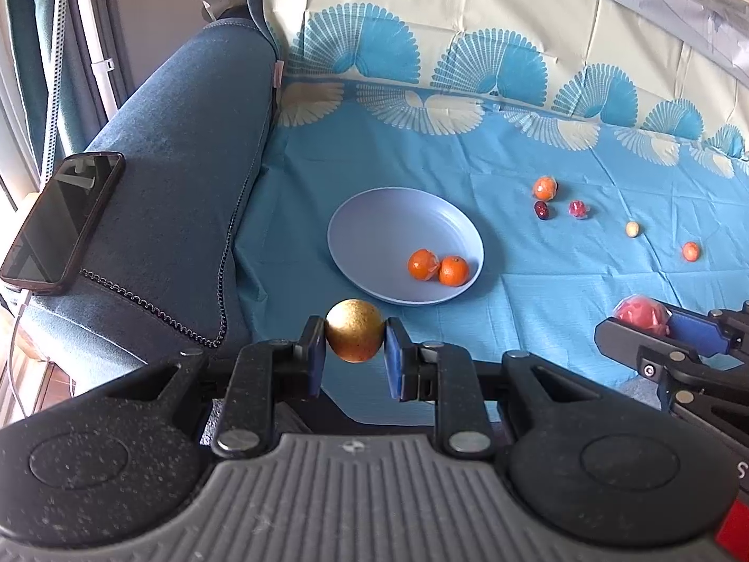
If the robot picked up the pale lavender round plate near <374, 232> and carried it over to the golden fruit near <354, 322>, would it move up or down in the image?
down
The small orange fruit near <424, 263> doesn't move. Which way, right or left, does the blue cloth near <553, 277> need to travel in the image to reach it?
left
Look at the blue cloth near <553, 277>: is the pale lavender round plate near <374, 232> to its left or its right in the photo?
left
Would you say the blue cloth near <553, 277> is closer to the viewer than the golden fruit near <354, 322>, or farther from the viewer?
farther
